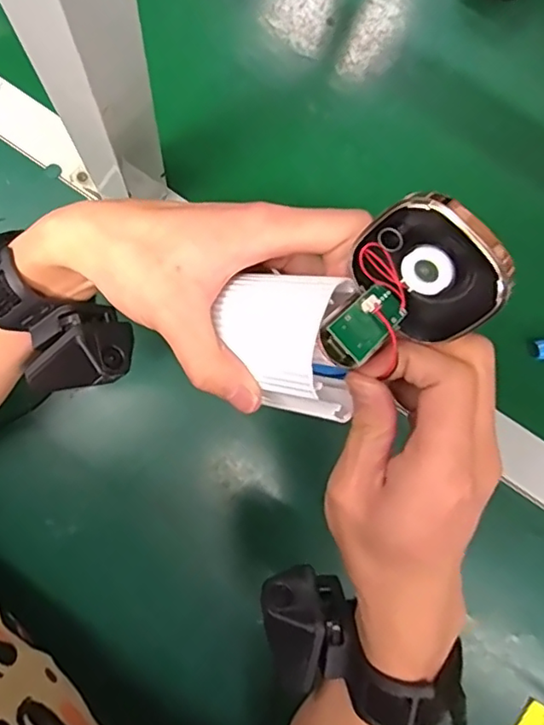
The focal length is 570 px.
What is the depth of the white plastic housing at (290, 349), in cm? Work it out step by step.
Opposite edges: (284, 275), (284, 411)
Physical span ≈ 5.6 cm
Span in the image = 411 - 275 = 136 px
Depth = focal length * physical span / span in the image = 570 * 5.6 / 136 = 23.5 cm
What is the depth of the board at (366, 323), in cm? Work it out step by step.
Opposite edges: (328, 357), (395, 294)
Physical span ≈ 3.5 cm
Span in the image = sqrt((395 - 328)^2 + (357 - 294)^2) = 92 px
Depth = focal length * physical span / span in the image = 570 * 3.5 / 92 = 21.7 cm
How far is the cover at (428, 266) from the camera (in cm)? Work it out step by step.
Opposite edges: (384, 211), (483, 323)
Physical span ≈ 5.6 cm
Span in the image = sqrt((483 - 384)^2 + (323 - 211)^2) = 149 px
Depth = focal length * physical span / span in the image = 570 * 5.6 / 149 = 21.4 cm
